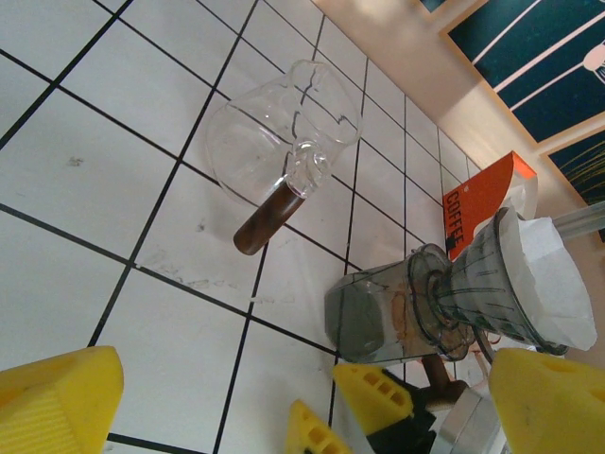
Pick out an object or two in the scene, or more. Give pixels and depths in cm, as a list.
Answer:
- filter [555,274]: 26.0 cm
- ribbed dripper [482,279]: 25.0 cm

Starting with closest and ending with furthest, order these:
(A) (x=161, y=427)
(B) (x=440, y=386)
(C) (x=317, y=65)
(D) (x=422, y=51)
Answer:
(A) (x=161, y=427) < (B) (x=440, y=386) < (C) (x=317, y=65) < (D) (x=422, y=51)

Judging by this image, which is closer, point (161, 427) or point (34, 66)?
point (161, 427)

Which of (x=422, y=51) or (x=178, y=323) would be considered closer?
(x=178, y=323)

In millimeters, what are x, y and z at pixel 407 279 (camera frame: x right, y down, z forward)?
(86, 40, 301)

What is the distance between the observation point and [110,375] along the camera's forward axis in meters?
0.09

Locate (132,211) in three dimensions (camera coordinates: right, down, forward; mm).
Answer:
(-122, -13, 270)

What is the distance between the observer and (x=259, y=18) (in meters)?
0.46

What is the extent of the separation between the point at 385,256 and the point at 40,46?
38.2 centimetres

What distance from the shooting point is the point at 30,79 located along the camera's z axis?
25.6 cm

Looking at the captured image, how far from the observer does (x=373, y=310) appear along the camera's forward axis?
31.8cm

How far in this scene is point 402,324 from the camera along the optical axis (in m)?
0.30

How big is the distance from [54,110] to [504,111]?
2.292 feet

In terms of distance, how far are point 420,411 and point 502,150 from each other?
651mm

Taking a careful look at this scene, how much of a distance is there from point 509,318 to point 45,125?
1.088ft

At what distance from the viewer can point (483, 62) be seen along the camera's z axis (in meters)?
0.61

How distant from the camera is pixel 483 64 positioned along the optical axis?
61.3 centimetres

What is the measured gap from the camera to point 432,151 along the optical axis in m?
0.66
